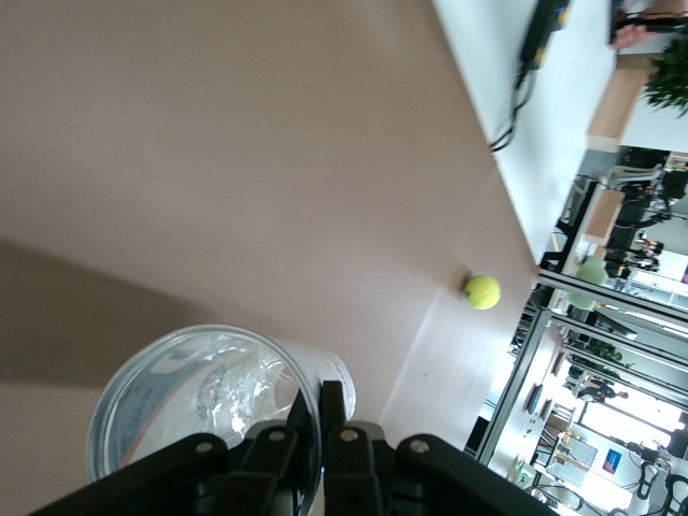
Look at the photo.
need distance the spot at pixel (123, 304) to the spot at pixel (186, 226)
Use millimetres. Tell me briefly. Roughly 68 mm.
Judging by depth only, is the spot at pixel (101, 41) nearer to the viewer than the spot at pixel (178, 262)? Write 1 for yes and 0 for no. 1
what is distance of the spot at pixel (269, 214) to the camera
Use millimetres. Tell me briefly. 359 mm from the camera.
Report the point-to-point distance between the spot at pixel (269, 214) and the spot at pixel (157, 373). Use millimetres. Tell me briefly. Best guess: 202 mm.
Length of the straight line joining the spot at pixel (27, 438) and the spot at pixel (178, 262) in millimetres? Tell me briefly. Around 142 mm, point to point.
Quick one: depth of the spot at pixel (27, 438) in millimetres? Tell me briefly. About 261 mm from the camera.
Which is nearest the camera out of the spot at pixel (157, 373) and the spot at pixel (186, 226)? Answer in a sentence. That's the spot at pixel (157, 373).
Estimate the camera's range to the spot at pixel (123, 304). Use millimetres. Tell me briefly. About 281 mm.
